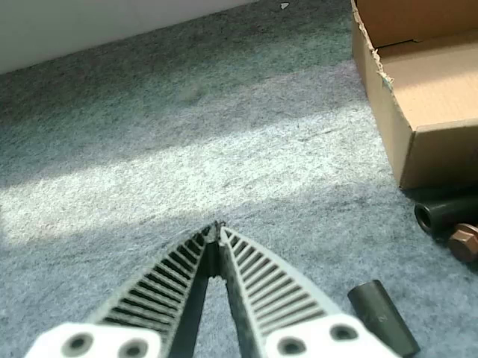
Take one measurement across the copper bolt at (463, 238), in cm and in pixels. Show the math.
True span: about 1.9 cm
Edges: (463, 224), (463, 261)
Span in pixels = 261 - 224 = 37 px
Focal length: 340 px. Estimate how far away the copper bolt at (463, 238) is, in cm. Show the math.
Depth = focal length * true span / span in pixels = 340 * 1.9 / 37 = 17.5 cm
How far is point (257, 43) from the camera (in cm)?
34.6
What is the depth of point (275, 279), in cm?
9.6
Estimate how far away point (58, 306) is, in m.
0.21
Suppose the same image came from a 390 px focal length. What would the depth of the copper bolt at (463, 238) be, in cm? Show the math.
Depth = focal length * true span / span in pixels = 390 * 1.9 / 37 = 20.0 cm
